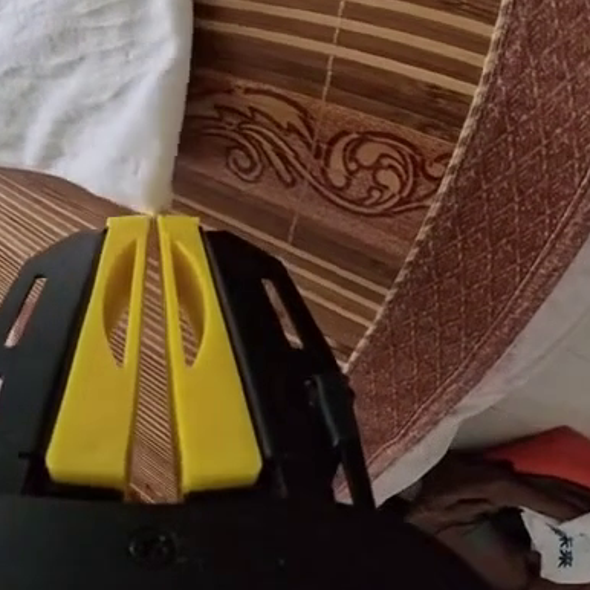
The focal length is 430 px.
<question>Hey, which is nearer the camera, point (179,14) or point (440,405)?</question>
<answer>point (179,14)</answer>
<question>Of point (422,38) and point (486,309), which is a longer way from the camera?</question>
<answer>point (486,309)</answer>
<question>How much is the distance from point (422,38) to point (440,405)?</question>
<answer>8.4 inches</answer>
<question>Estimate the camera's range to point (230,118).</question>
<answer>8.5 inches</answer>
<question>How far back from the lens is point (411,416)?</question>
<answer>11.7 inches</answer>
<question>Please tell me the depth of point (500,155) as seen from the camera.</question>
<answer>6.9 inches</answer>
